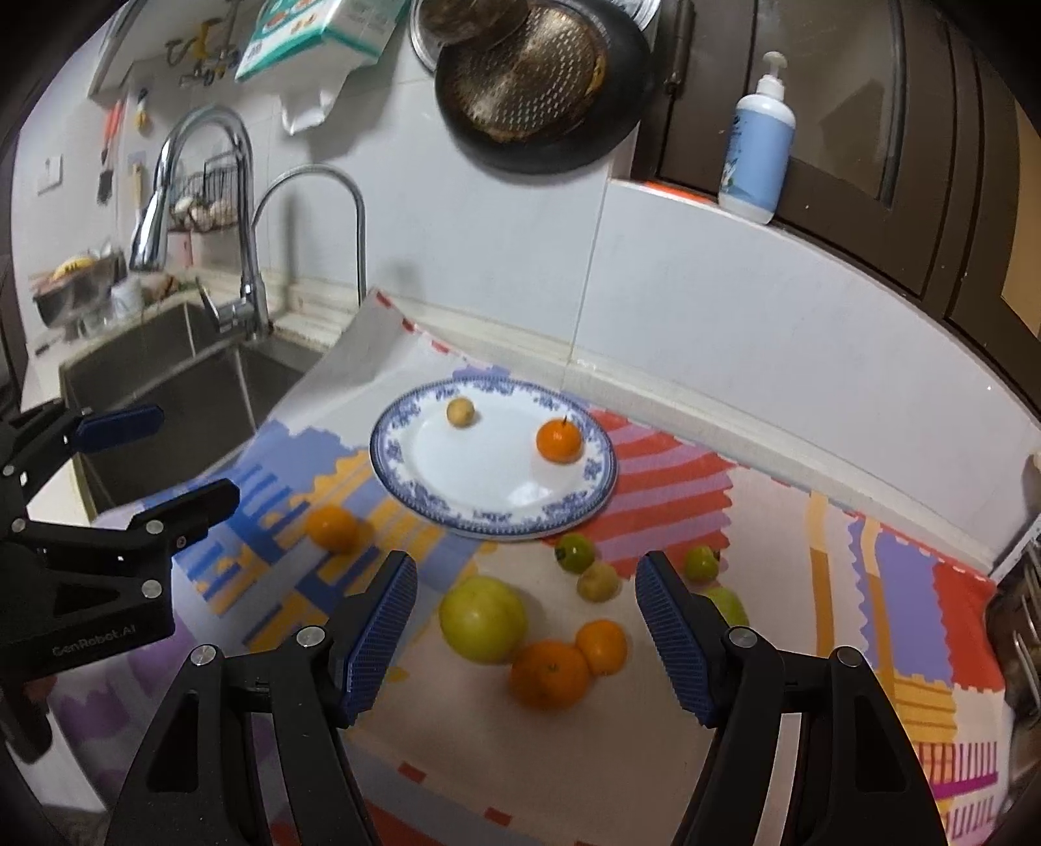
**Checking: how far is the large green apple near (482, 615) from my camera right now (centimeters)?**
Roughly 19.4 cm

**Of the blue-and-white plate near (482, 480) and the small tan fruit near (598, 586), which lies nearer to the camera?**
The small tan fruit

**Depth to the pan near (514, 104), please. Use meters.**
Roughly 0.263 m

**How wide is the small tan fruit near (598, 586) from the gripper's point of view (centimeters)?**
Roughly 2.7 cm

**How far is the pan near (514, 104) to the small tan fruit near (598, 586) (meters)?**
Roughly 0.403 m

